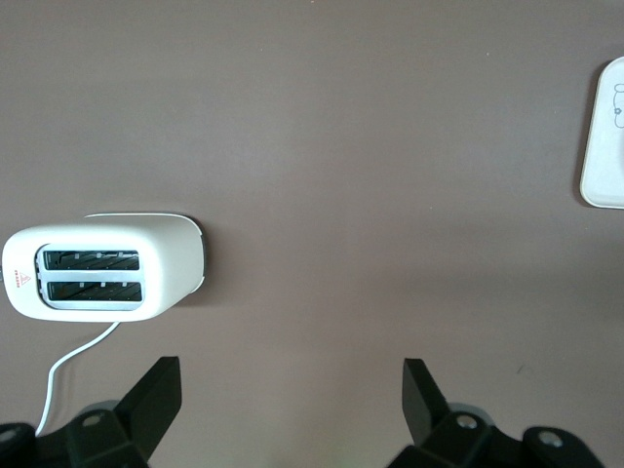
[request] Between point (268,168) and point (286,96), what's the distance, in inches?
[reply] 4.5 inches
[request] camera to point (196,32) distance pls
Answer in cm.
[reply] 58.5 centimeters
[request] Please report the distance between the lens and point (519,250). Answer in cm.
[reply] 60.8 centimeters
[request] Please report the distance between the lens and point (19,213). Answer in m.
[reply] 0.642 meters
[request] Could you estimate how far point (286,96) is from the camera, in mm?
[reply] 592 millimeters
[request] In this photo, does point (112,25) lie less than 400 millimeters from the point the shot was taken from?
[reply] no
